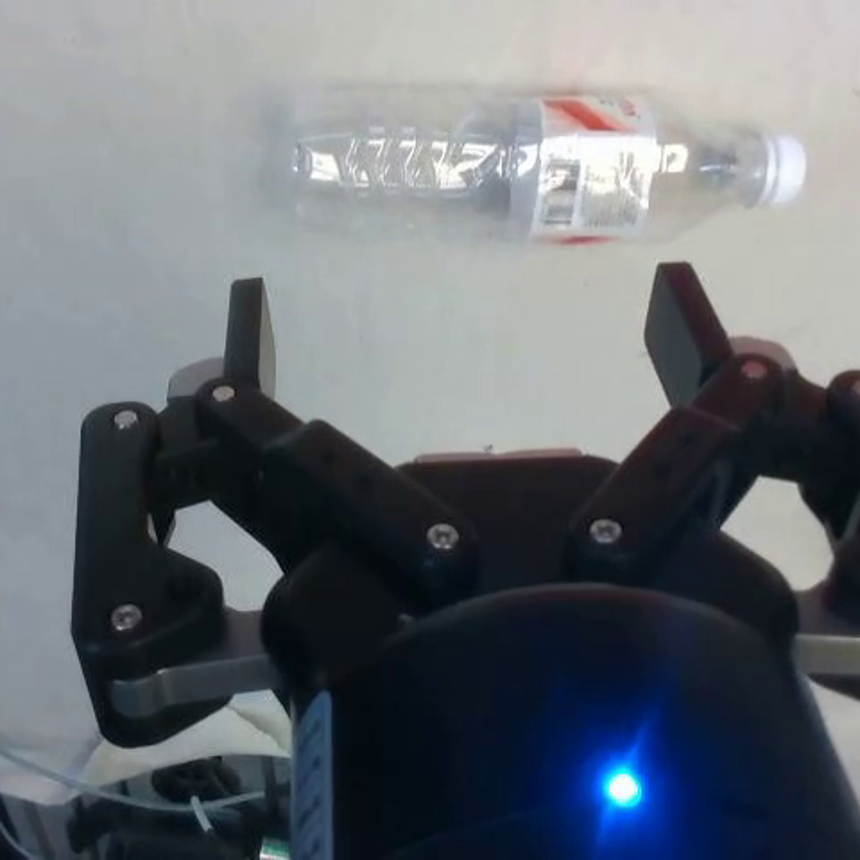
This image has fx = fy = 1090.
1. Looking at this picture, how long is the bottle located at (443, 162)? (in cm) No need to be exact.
23 cm.
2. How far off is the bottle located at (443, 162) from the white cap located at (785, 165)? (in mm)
150 mm.
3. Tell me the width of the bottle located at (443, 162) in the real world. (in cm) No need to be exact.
6 cm.
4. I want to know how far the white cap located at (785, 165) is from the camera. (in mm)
478 mm.
